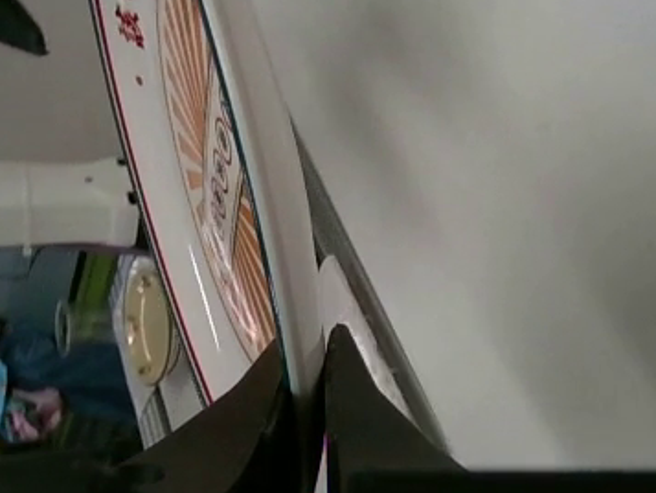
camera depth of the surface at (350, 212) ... 609mm.
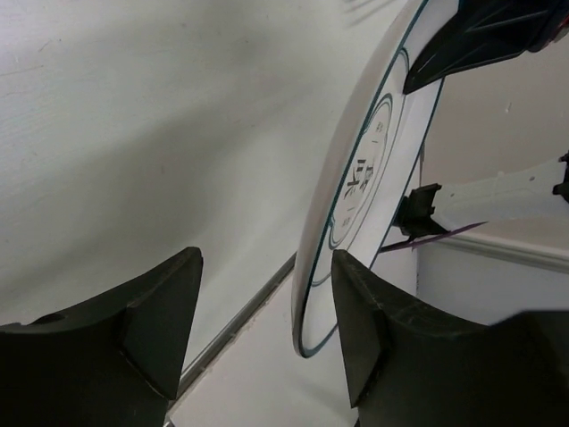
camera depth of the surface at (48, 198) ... 229mm.
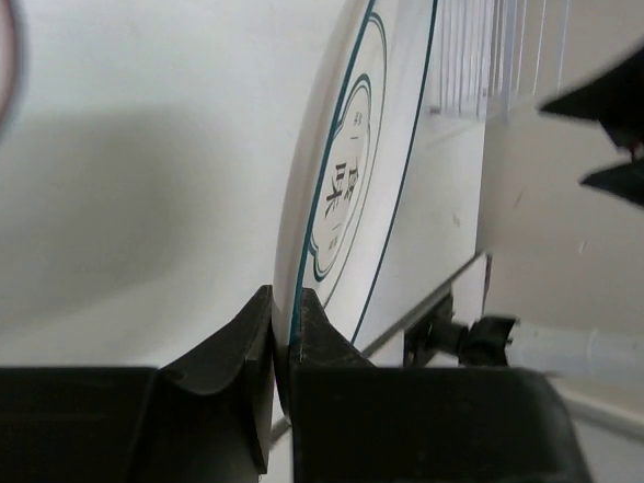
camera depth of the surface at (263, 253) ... 406mm.
